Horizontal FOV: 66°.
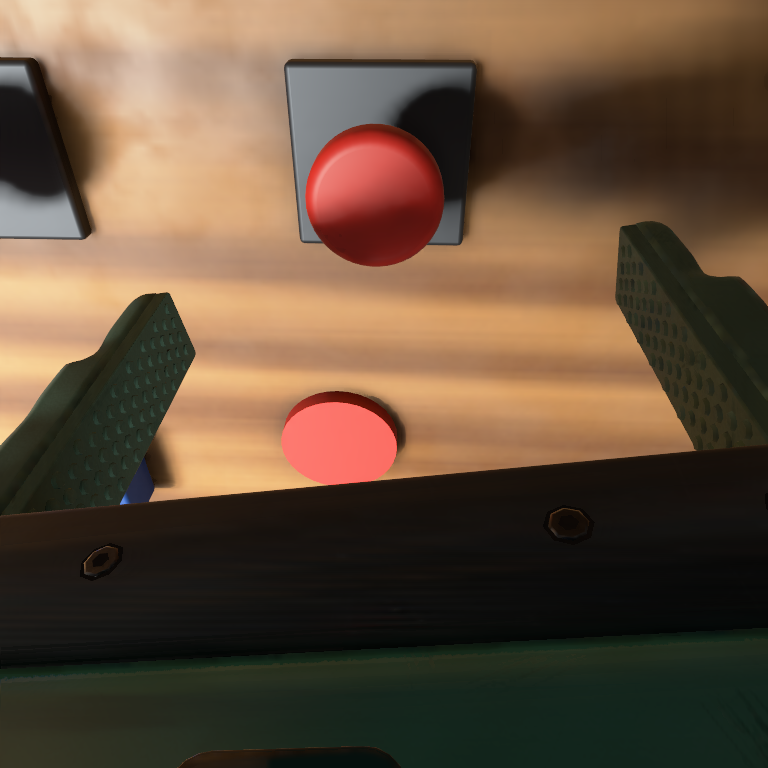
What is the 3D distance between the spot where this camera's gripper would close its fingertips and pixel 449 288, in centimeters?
8.8

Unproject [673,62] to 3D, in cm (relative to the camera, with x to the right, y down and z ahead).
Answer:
(8.9, -9.9, 18.4)

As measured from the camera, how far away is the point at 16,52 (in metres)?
0.189

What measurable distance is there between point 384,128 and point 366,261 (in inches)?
1.47

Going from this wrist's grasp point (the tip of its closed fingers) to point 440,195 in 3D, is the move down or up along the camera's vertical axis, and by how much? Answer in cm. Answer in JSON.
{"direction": "up", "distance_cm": 3.0}

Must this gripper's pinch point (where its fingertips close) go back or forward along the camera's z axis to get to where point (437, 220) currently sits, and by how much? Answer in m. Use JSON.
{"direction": "forward", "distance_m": 0.020}

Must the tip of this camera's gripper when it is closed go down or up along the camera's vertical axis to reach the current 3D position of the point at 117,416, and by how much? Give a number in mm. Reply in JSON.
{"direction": "down", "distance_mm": 29}

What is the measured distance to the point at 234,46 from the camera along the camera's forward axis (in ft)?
0.610

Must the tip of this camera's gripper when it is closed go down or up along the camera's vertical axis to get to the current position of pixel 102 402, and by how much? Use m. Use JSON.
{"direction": "down", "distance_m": 0.026}

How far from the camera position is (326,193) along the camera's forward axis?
0.546ft

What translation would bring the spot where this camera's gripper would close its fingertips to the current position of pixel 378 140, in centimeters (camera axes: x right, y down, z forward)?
(-0.3, -4.2, 0.7)

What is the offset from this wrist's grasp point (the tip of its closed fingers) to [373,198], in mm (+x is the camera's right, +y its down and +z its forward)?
(-4, -29, 16)

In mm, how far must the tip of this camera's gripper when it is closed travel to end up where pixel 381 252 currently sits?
30

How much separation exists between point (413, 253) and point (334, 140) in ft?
0.126

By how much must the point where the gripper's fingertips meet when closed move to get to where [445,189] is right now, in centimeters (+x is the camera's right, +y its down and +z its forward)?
(2.0, -4.4, 5.3)

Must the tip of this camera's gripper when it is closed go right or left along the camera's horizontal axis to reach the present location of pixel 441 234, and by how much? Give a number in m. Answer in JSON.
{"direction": "right", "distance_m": 0.019}

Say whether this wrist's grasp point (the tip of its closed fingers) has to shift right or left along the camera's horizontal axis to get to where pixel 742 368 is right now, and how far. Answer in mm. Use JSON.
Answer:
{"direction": "right", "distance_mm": 54}

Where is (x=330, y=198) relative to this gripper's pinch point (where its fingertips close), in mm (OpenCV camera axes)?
(-16, -30, 16)

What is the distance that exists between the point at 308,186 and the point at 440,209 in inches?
1.49

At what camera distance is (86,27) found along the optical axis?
18.4 cm
